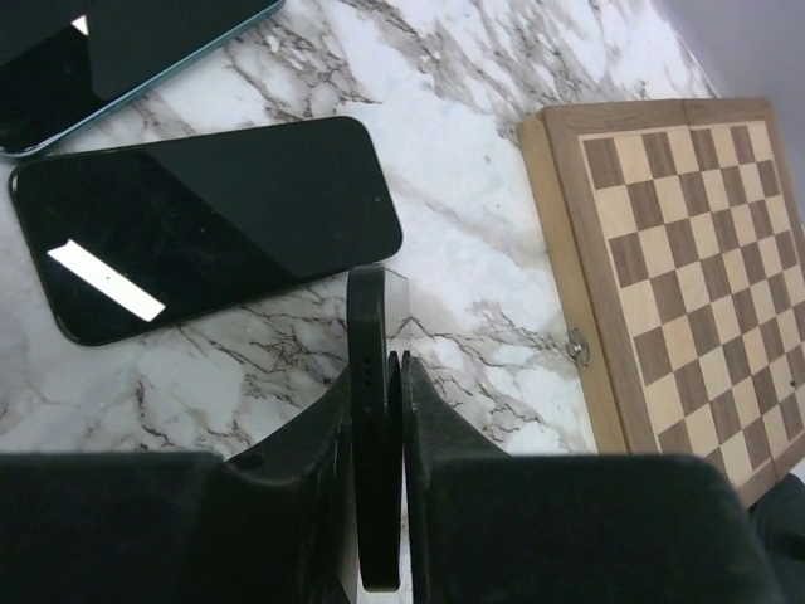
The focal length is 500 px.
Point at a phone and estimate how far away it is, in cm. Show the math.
Position in the image: (152, 235)
Endpoints: (33, 262), (377, 161)
Apparent size = √((377 - 33)² + (262 - 161)²) = 359 px
Real size ≈ 14.6 cm
Distance from the camera = focal length × real size / apparent size = 500 × 14.6 / 359 = 20.3 cm
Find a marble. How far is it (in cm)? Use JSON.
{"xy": [443, 76], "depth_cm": 27.9}
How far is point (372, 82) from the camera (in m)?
0.256
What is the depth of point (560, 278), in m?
0.301
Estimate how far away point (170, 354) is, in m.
0.195
